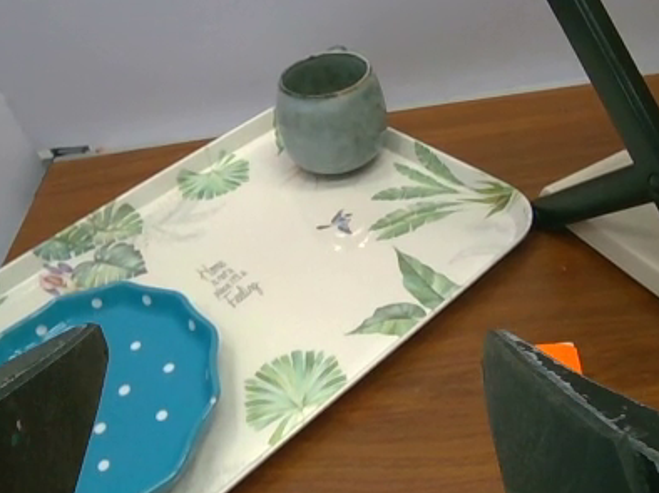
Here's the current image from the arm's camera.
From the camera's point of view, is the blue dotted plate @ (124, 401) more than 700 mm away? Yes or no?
no

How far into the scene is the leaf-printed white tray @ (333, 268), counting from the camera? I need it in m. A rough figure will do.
0.50 m

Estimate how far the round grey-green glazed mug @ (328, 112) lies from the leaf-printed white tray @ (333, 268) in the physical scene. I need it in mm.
127 mm

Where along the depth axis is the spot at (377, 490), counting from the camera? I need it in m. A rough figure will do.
0.38 m

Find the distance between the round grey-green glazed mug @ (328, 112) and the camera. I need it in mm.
526 mm

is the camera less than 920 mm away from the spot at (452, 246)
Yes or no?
yes

